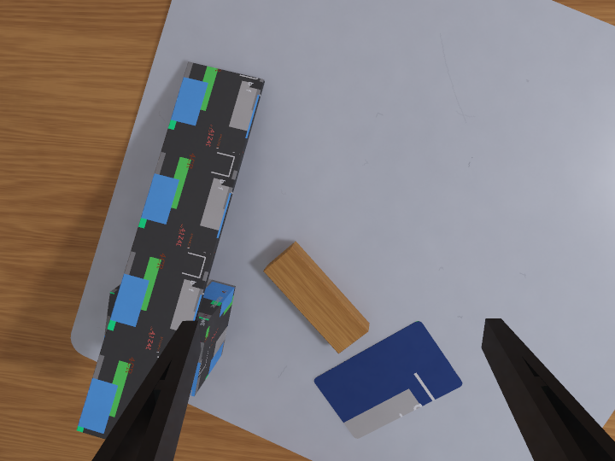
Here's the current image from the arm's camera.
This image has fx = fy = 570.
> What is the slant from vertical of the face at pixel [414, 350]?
90 degrees.
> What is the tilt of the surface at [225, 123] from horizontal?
23 degrees.
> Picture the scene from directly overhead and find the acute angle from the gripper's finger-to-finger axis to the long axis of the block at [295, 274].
48 degrees.
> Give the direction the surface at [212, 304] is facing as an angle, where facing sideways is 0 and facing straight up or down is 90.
0 degrees.
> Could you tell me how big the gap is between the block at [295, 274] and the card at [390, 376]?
11 mm.
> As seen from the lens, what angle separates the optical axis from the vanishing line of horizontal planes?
73 degrees.
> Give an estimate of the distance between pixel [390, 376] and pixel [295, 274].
97 mm.
